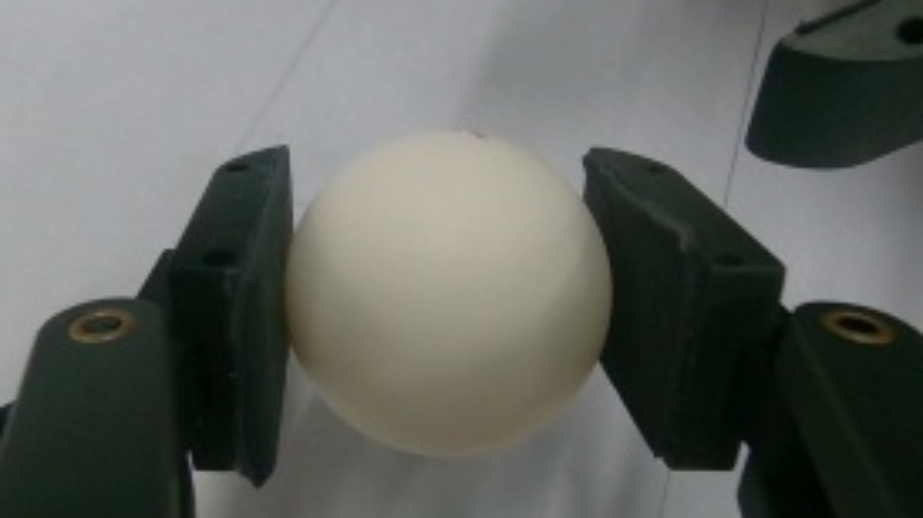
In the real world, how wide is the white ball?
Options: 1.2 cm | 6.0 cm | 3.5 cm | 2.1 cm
3.5 cm
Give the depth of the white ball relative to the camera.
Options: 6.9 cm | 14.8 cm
6.9 cm
